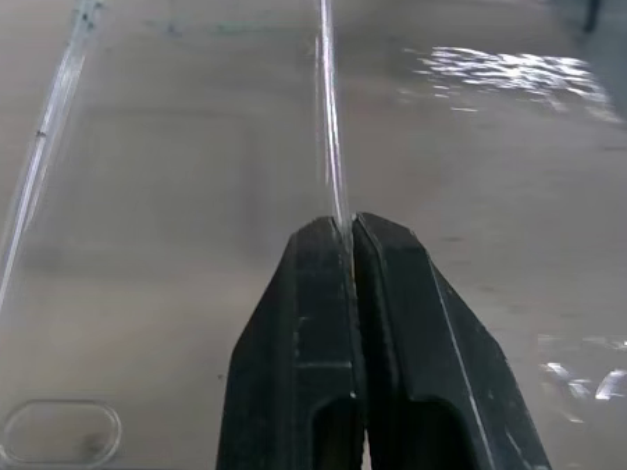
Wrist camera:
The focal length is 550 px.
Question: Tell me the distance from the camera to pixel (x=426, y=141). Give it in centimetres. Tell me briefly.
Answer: 19.6 centimeters.

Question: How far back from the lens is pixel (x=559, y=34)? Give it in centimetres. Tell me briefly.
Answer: 26.0 centimeters, roughly.

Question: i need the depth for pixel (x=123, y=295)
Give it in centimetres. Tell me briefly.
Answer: About 14.0 centimeters from the camera.

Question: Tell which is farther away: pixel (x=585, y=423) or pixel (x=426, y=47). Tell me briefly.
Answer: Probably pixel (x=426, y=47).

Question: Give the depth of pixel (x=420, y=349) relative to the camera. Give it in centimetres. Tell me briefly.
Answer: Close to 6.4 centimeters.

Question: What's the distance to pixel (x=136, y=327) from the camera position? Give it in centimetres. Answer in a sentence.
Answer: Pixel (x=136, y=327) sits about 13.4 centimeters away.

